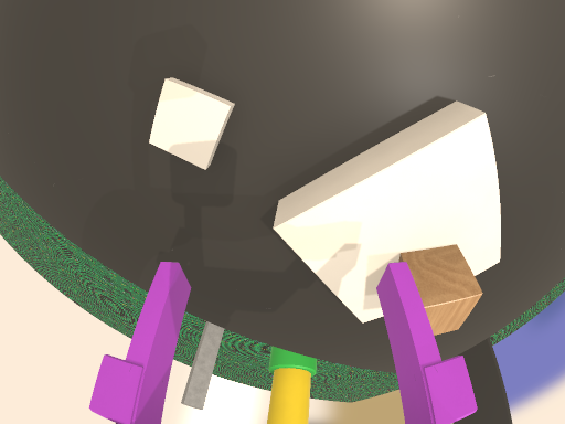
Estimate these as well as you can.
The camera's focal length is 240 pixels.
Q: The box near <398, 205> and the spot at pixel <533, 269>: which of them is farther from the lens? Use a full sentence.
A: Between the box near <398, 205> and the spot at pixel <533, 269>, the one lying at greater depth is the spot at pixel <533, 269>.
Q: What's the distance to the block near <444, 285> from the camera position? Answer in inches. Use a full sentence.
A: Relative to the camera, the block near <444, 285> sits at a depth of 4.8 inches.
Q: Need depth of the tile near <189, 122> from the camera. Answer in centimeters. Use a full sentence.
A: From the lens, the tile near <189, 122> is about 14.2 centimeters away.
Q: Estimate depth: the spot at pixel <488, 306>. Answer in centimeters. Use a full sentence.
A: From the lens, the spot at pixel <488, 306> is about 25.2 centimeters away.
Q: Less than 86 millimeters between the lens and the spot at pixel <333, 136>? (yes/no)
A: no
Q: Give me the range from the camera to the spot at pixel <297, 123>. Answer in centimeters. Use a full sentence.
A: The spot at pixel <297, 123> sits 14.7 centimeters from the camera.
